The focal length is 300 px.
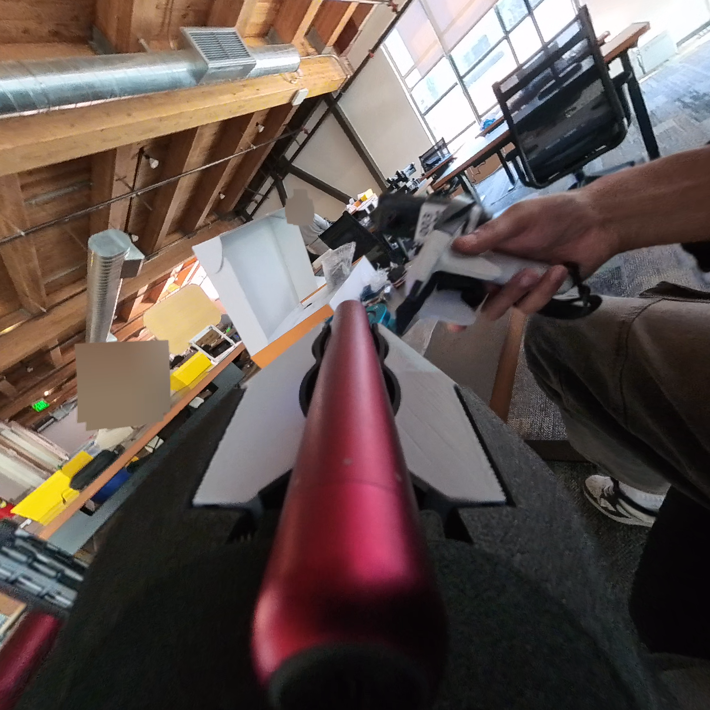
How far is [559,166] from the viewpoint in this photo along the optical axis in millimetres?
1821

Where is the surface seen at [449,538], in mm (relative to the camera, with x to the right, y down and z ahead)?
(20, 38, 62)

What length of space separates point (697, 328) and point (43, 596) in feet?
2.54

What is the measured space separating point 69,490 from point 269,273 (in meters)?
1.21

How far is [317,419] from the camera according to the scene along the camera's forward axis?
0.07m

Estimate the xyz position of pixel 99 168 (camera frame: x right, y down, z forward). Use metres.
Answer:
(-3.250, -2.370, 3.791)

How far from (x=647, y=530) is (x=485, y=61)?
6524 millimetres

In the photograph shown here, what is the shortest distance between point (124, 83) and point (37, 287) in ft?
13.23

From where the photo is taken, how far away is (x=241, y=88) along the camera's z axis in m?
3.62

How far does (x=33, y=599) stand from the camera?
34.1cm

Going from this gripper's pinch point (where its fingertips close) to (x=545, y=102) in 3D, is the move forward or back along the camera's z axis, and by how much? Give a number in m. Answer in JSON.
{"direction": "forward", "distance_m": 1.487}

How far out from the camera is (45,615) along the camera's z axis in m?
0.36

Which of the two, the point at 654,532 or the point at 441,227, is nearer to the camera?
the point at 441,227

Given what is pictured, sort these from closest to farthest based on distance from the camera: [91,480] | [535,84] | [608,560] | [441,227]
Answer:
[441,227], [608,560], [91,480], [535,84]

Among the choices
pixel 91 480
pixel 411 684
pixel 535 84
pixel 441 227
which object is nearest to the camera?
pixel 411 684

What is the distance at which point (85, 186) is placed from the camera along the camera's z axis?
13.270 feet

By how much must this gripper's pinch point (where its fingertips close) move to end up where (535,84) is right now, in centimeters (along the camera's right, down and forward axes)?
(97.1, -143.9, 144.8)

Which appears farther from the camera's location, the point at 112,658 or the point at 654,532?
the point at 654,532

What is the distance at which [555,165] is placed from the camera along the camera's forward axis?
5.985 ft

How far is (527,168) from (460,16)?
4.69 meters

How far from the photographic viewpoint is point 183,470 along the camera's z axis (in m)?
0.07

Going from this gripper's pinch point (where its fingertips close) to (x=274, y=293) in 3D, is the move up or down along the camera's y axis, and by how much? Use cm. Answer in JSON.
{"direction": "up", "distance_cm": 16.7}

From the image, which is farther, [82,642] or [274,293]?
[274,293]

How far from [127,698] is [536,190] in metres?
3.80

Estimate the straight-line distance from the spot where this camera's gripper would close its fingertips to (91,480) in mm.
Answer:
1499

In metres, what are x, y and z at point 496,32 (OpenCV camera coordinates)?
(2.087, -4.773, 4.407)

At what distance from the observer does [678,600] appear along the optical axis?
11.54 inches
